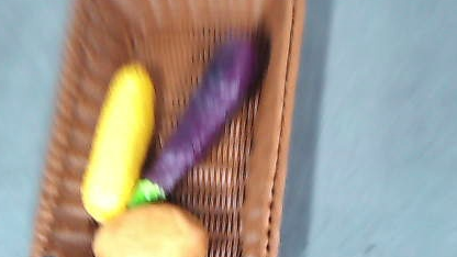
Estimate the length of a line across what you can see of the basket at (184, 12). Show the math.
Real size ≈ 19.1 cm
Opposite edges: (53, 118), (289, 144)
Apparent size = √((289 - 53)² + (144 - 118)²) = 237 px
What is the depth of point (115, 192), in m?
0.395
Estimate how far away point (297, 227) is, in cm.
42.6
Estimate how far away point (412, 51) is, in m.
0.438
